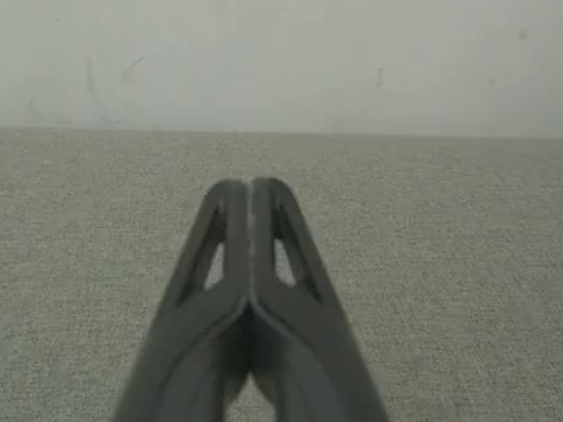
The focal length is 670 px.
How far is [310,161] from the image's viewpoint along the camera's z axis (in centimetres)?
44.3

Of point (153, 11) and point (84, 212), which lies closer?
point (84, 212)

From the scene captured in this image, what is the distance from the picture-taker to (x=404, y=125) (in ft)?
2.136

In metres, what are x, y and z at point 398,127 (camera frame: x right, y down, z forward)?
(0.113, -0.082, 0.651)

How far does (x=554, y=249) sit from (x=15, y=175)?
317 mm

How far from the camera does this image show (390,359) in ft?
0.962

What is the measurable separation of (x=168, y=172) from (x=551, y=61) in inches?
15.46

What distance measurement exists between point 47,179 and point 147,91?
0.231m

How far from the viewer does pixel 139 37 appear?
59.0 centimetres

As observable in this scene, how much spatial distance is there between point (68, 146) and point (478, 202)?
0.874 ft

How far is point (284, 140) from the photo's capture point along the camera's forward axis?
1.538ft

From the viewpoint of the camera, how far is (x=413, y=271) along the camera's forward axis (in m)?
0.342

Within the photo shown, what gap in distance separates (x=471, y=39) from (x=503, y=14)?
34mm

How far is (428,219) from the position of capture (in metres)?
0.387

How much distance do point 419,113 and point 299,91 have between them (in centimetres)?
11.8

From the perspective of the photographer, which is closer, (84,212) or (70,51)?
(84,212)

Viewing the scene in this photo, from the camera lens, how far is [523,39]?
60.3cm

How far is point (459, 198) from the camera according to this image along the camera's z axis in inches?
16.11

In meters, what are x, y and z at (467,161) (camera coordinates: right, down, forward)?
(0.125, -0.034, 0.454)

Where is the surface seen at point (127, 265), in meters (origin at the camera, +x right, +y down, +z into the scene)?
(-0.076, 0.027, 0.337)
